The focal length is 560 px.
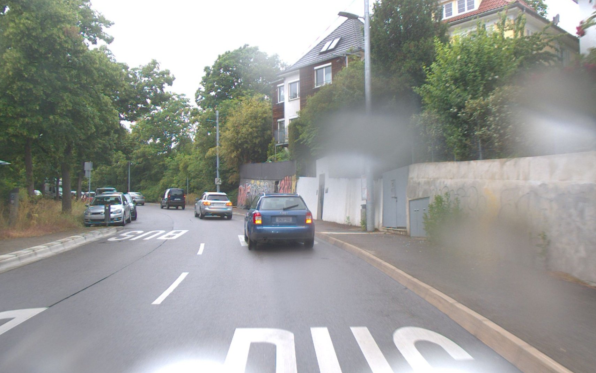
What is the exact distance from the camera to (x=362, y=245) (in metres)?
14.0

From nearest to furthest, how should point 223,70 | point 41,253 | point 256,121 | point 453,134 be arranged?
point 453,134
point 41,253
point 256,121
point 223,70

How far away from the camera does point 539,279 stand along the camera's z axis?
850cm

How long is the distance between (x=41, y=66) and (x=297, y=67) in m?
28.8

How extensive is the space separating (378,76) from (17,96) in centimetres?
1320

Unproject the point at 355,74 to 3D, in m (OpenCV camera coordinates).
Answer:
(2.44, -4.50, 23.70)

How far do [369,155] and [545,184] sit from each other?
1066 centimetres

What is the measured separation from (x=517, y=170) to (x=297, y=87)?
36857 mm

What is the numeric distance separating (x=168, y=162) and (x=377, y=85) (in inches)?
2165

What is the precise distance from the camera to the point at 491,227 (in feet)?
38.0

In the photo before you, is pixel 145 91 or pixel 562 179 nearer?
pixel 562 179

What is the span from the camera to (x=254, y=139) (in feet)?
159

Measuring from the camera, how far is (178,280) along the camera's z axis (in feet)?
31.8

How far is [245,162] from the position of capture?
160 ft

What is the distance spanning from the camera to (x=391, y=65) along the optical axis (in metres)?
20.7

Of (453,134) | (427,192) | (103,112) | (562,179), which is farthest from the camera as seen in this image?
(103,112)

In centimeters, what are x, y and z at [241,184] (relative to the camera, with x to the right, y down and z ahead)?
(-493, -14, 4912)

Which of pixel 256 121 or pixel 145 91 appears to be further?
pixel 256 121

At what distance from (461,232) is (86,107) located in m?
16.3

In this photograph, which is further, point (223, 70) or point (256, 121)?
point (223, 70)

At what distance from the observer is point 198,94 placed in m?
66.7

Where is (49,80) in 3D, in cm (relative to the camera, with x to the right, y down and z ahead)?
(-914, -372, 2088)

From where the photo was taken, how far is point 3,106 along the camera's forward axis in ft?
65.3
